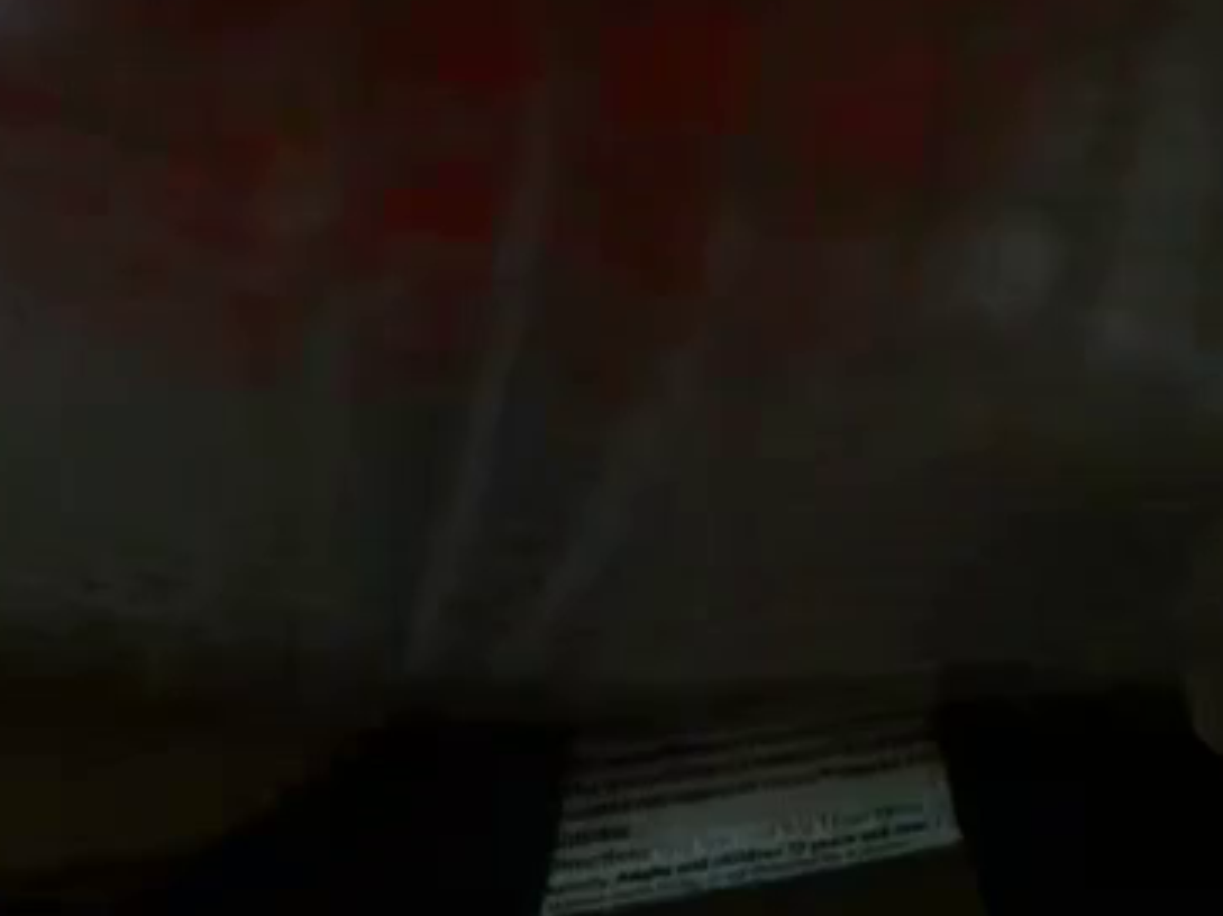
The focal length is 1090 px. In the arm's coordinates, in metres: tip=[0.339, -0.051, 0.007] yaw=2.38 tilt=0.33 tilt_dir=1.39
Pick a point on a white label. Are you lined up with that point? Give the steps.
White label: pixel (736, 816)
Going straight down, the gripper lands at: (762, 670)
Error right in the picture ≈ -0.005 m
Error up in the picture ≈ -0.006 m
Picture right, in the arm's axes = (cos(yaw), sin(yaw)) = (cos(2.38), sin(2.38)) = (-0.724, 0.690)
Picture up, in the arm's axes = (-sin(yaw), cos(yaw)) = (-0.690, -0.724)
Move = error right × picture right + error up × picture up = -0.005 × (-0.724, 0.690) + (-0.006) × (-0.690, -0.724) = (0.008, 0.001) m
New position = tip + move = (0.339, -0.051) + (0.008, 0.001) = (0.347, -0.050) m
Distance to move = √(0.008² + 0.001²) = 0.008 m
Lined up (within 0.02 m)? 0.008 < 0.02, so yes
